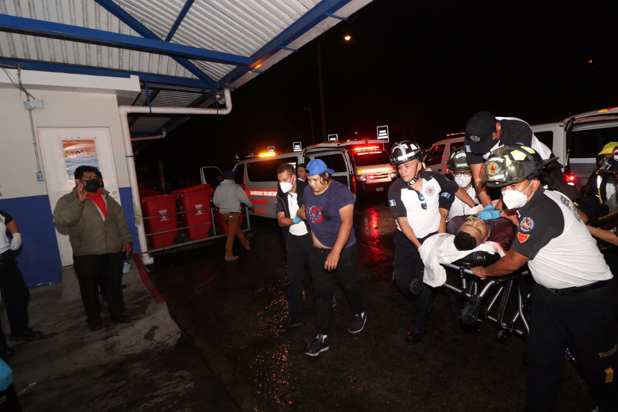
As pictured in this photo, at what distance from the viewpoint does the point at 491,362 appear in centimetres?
323

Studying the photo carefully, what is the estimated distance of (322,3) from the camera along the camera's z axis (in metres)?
4.37

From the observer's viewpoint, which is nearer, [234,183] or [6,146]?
[6,146]

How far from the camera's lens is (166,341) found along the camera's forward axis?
4109 mm

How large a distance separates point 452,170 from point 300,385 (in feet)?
11.3

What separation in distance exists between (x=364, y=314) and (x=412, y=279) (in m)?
0.91

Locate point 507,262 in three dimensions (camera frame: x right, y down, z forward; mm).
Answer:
(1402, 399, 2287)

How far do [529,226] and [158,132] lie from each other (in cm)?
1549

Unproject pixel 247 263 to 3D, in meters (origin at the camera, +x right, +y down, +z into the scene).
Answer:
(-1.36, 1.27, 7.12)

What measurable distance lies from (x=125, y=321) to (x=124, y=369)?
3.70 ft

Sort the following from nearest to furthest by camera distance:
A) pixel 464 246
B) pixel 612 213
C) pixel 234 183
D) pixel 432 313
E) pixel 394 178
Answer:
1. pixel 464 246
2. pixel 612 213
3. pixel 432 313
4. pixel 234 183
5. pixel 394 178

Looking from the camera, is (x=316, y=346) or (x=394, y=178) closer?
(x=316, y=346)

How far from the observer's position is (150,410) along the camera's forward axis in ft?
9.69

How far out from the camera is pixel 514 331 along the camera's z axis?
3029mm

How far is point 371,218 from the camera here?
1020cm

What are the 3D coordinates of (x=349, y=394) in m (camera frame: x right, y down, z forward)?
(0.38, 1.73, 2.97)

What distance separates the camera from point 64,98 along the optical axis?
6145 mm

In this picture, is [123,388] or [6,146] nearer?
[123,388]

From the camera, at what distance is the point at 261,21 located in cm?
513

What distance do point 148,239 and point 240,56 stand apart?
654 cm

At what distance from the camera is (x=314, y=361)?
3.51 m

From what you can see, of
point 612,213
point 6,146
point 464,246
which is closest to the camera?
point 464,246

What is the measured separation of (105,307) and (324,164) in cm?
428
